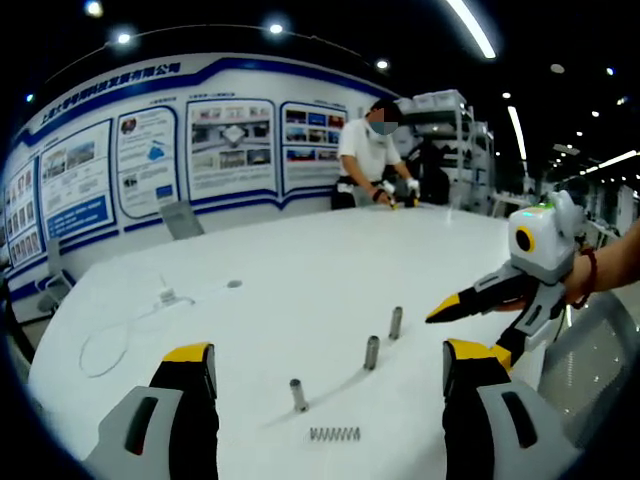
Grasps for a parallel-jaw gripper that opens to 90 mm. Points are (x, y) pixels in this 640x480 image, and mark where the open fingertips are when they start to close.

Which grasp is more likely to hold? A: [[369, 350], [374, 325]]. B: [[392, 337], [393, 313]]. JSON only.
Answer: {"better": "B", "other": "misses"}

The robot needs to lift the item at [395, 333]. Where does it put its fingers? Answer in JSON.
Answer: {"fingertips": [[383, 315], [408, 334]]}

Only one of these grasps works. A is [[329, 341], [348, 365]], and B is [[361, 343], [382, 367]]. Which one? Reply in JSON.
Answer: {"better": "B", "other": "misses"}

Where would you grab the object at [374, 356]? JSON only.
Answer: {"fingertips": [[348, 359], [392, 350]]}

